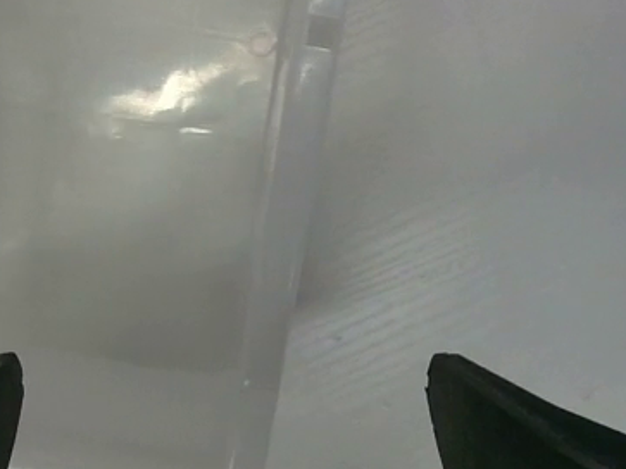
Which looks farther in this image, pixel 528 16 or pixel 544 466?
pixel 528 16

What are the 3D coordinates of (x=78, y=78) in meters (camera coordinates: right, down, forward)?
(-0.076, -0.051, 0.216)

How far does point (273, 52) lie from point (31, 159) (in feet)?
0.290

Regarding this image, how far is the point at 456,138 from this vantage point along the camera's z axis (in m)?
0.235

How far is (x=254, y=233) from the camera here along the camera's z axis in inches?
9.24

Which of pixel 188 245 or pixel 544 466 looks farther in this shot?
pixel 188 245

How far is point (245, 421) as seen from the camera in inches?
9.62

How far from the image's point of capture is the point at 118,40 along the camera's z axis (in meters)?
0.216

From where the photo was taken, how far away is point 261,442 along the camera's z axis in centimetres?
24.6

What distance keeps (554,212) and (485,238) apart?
24mm

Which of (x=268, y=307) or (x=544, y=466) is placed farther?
(x=268, y=307)

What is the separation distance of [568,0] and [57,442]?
22.9cm

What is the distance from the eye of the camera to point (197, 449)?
0.801ft

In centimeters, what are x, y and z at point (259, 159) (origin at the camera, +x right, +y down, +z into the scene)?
(-1.8, -2.5, 23.0)

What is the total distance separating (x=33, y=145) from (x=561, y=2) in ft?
0.580

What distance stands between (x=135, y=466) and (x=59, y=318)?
63 millimetres

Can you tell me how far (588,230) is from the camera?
0.812 feet

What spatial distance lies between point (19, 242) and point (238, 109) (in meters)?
0.089

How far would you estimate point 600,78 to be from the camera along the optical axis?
0.758ft

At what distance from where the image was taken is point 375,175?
235 mm

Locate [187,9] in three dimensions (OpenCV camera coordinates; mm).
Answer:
(-40, -71, 216)
